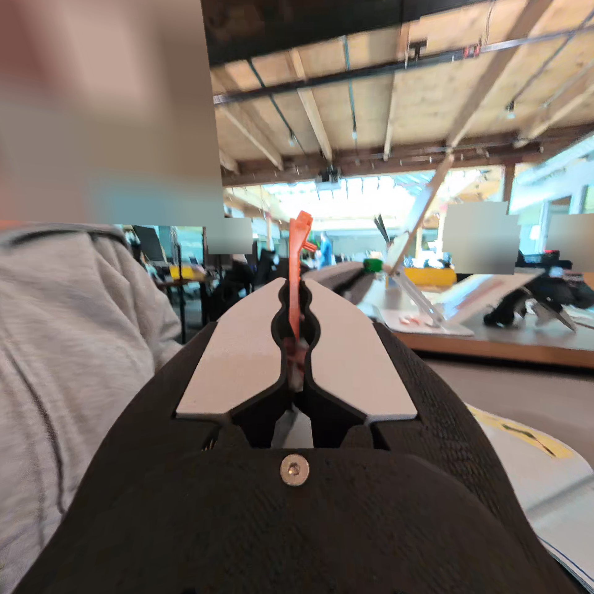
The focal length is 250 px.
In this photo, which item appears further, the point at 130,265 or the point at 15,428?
the point at 130,265

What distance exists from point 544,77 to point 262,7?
4151mm

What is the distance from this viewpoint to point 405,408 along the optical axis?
0.215 feet

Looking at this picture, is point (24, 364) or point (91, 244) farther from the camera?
point (91, 244)

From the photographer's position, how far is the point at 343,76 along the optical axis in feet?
9.399

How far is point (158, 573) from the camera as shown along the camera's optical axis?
0.125 ft

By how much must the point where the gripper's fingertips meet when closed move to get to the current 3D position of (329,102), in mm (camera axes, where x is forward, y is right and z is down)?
(3853, 514, -3106)

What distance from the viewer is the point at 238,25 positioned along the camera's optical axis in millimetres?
1967

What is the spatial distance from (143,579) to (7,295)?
0.750 ft

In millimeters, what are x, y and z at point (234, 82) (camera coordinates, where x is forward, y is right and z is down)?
(3356, -848, -2889)

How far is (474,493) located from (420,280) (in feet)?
5.556

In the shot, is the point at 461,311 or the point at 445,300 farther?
the point at 445,300

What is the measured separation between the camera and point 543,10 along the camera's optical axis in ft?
7.516

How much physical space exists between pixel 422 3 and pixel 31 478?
2461 mm

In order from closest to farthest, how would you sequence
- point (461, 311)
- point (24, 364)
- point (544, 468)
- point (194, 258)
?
point (24, 364), point (544, 468), point (461, 311), point (194, 258)

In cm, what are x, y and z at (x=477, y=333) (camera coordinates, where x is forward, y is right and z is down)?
(52.3, 37.8, 7.7)

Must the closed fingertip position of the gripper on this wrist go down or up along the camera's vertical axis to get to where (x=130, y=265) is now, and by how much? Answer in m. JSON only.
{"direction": "up", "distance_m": 0.028}

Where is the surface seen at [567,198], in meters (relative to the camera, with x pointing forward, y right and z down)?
(4.967, 5.386, -1.958)

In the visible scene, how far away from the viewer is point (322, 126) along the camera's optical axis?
4541 mm

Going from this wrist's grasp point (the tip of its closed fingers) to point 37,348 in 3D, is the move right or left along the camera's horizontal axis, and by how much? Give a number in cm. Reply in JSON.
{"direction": "left", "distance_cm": 17.2}

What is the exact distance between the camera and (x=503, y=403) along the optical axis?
1.158 feet

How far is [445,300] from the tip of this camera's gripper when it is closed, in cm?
68.9

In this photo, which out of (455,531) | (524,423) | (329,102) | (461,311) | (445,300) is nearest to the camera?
(455,531)

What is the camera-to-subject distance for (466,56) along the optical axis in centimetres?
252.7

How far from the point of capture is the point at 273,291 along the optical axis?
0.372 feet

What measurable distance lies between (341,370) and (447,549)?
41 mm

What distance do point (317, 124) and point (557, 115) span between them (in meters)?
3.669
